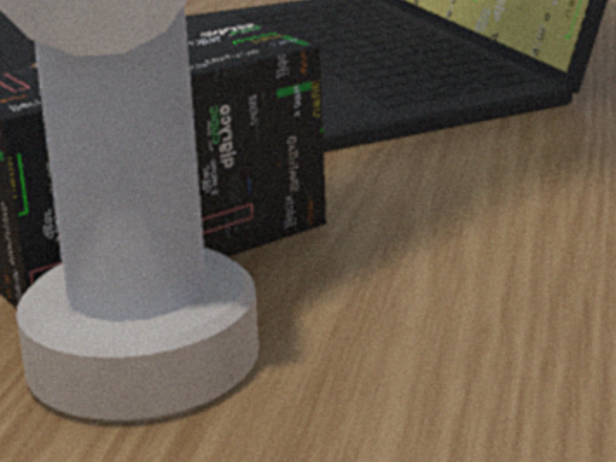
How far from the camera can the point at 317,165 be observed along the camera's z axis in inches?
24.37

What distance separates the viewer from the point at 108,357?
18.16 inches

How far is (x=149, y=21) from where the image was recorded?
41.8cm

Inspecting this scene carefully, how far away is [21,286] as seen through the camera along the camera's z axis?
55.0 cm

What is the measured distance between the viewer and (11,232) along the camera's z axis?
54.3cm

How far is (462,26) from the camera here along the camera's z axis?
2.964ft

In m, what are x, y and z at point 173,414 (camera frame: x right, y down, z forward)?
(-0.051, 0.070, 0.478)

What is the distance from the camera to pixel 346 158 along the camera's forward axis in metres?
0.72

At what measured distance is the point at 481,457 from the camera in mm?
445

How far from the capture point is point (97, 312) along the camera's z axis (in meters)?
0.48

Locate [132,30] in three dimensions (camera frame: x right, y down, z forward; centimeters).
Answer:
(-6.0, -6.8, 41.9)

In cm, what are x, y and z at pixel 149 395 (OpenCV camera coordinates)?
(-5.9, 6.1, 46.9)
